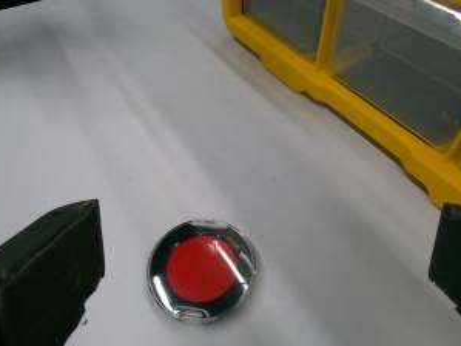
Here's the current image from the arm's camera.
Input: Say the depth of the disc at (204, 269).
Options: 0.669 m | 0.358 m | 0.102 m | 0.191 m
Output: 0.191 m
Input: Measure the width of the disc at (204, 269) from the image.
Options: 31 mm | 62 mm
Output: 62 mm
